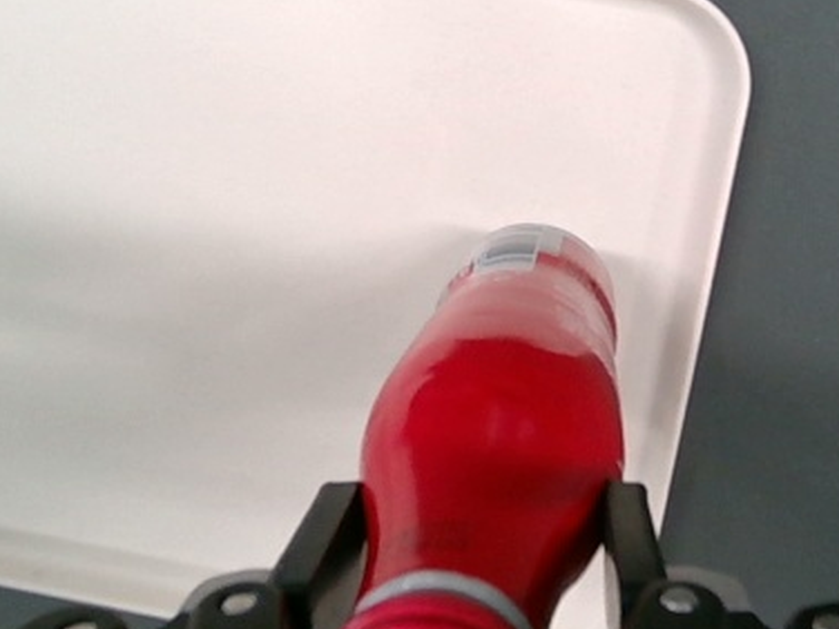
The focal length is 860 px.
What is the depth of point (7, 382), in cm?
33.7
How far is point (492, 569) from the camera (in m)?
0.116
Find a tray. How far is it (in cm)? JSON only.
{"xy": [155, 166], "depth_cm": 32.3}
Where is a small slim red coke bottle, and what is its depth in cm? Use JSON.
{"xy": [494, 449], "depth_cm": 13.7}
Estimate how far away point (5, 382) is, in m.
0.337
